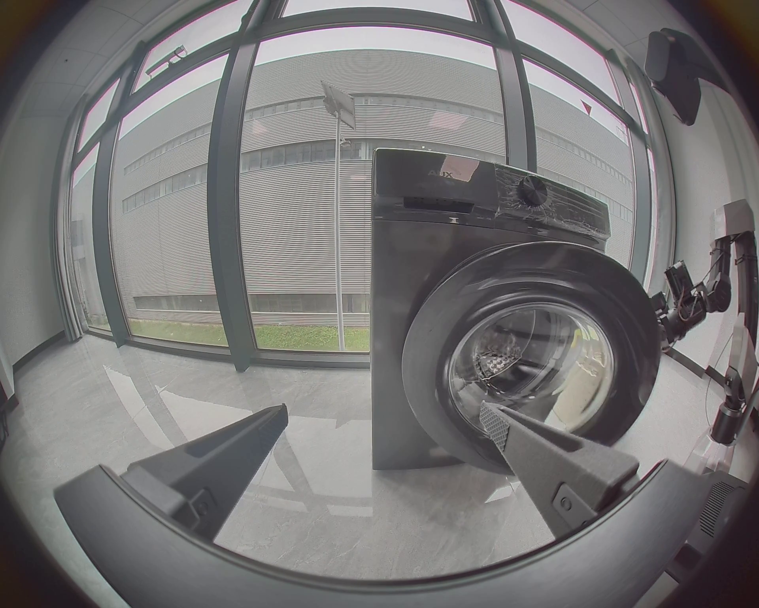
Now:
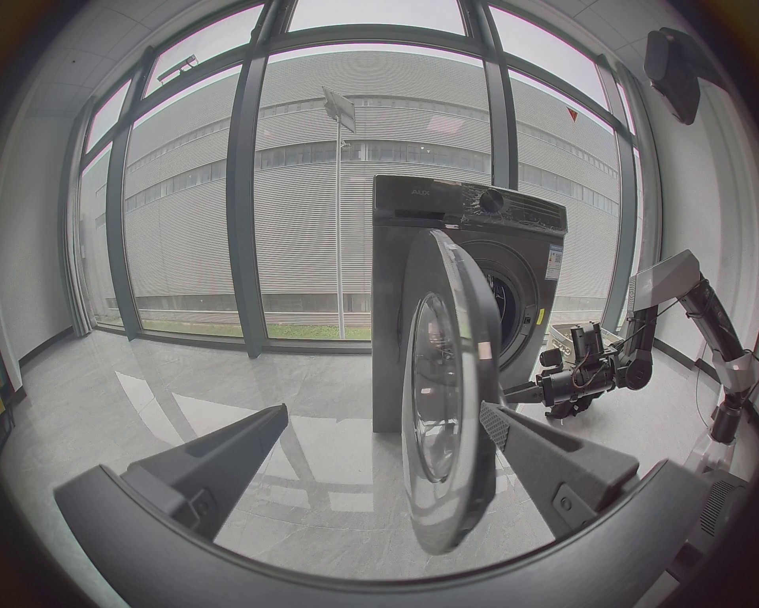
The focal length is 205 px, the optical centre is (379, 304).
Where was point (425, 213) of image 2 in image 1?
[444, 203]
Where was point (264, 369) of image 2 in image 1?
[252, 385]
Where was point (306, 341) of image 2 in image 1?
[299, 352]
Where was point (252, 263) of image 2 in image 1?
[237, 266]
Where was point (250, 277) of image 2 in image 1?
[235, 283]
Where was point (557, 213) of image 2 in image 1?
[601, 212]
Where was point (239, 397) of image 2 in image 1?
[223, 418]
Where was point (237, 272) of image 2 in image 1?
[220, 277]
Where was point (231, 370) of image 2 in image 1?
[216, 386]
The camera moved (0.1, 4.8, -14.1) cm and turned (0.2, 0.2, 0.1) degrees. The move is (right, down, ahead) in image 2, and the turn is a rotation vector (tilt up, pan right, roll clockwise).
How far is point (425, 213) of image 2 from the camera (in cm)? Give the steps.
Same point in image 1: (444, 203)
Lens distortion: too large to triangulate
Estimated depth: about 44.5 cm
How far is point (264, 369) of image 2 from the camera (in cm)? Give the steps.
Same point in image 1: (252, 385)
Lens distortion: too large to triangulate
Estimated depth: about 103.0 cm
